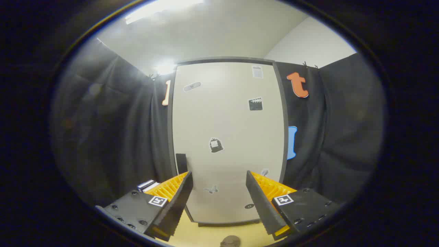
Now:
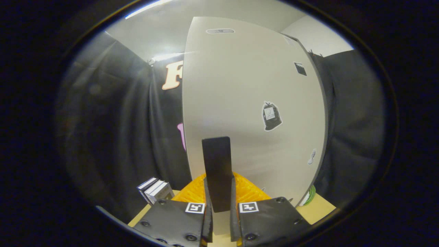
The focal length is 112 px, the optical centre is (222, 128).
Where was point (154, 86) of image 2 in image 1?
[155, 100]
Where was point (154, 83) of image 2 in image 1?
[156, 97]
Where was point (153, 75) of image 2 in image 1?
[154, 89]
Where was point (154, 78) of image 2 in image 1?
[156, 92]
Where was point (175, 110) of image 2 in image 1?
hidden
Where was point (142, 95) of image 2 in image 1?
[145, 108]
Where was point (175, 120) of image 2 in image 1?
hidden
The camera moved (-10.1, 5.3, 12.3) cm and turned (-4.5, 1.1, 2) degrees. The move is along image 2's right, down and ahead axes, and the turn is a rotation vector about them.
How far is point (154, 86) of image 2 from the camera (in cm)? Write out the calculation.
Match in image 1: (155, 100)
Lens distortion: too large to triangulate
Depth ≈ 79.1 cm
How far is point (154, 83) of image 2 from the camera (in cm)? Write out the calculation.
Match in image 1: (156, 97)
Lens distortion: too large to triangulate
Depth ≈ 79.2 cm
